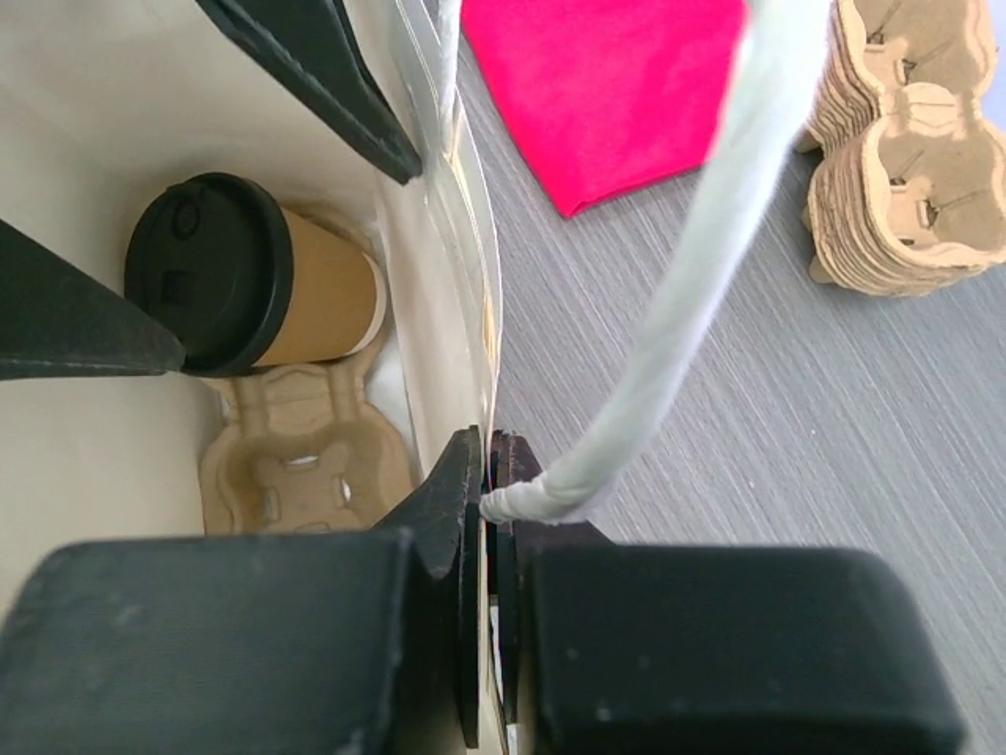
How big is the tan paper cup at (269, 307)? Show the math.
Actual size: about 10.6 cm
Endpoints: (137, 227), (347, 354)
Apparent size = sqrt((347 - 137)^2 + (354 - 227)^2) = 245 px
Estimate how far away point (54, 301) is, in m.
0.142
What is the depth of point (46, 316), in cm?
13.8
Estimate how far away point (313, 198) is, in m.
0.296
